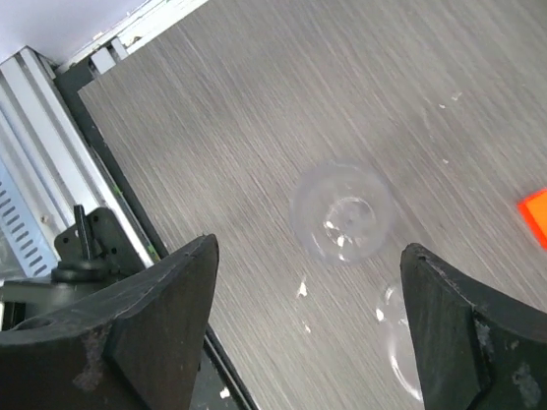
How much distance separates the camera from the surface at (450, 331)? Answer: 92 mm.
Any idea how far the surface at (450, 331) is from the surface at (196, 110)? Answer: 411 mm.
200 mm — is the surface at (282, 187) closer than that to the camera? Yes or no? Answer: No.
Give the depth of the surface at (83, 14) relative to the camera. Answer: 505 mm.
